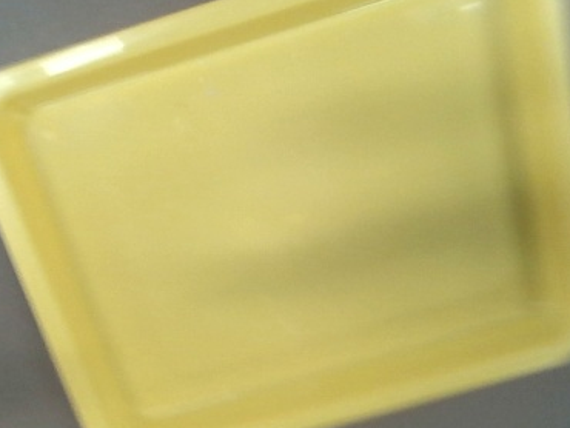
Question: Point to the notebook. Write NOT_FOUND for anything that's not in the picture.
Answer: NOT_FOUND

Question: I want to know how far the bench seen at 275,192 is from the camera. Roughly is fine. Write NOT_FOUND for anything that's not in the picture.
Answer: NOT_FOUND

